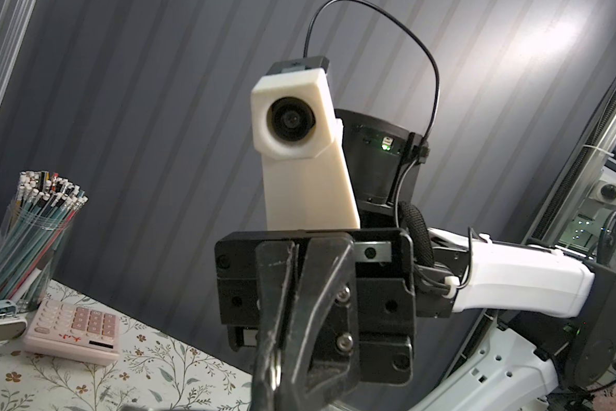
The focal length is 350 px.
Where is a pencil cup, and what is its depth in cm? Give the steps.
Position in the image: (31, 239)
Opposite edges: (12, 299), (41, 209)
Size in the image = √((41 − 12)² + (299 − 209)²) = 95 px
Real size ≈ 13.6 cm
Depth = focal length × real size ÷ size in the image = 350 × 13.6 ÷ 95 = 50.1 cm
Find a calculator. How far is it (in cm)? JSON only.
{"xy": [69, 330], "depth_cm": 50.4}
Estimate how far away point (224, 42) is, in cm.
61.9
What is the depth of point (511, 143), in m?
0.643
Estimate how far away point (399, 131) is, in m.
0.236
